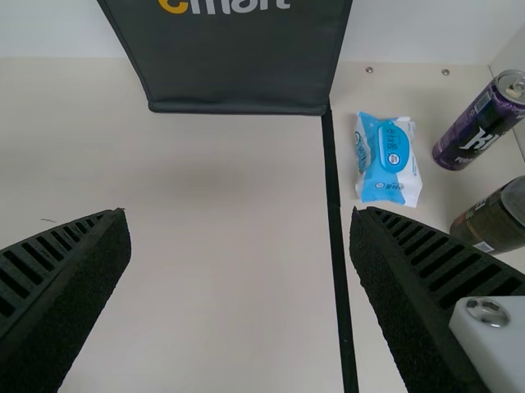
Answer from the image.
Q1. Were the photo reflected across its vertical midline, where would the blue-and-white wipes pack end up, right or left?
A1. left

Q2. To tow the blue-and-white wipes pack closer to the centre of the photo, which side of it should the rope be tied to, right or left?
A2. left

